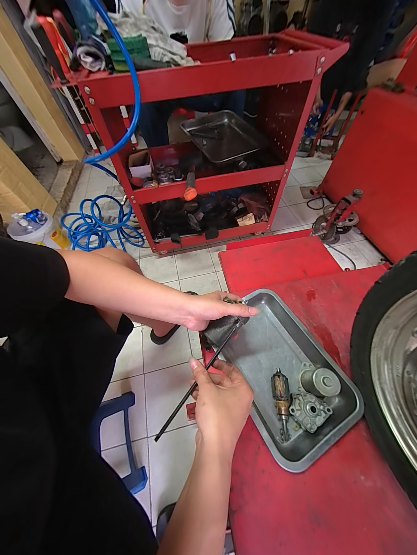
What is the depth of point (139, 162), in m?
0.791
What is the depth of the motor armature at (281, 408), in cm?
37.7
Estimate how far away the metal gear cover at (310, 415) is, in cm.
37.5
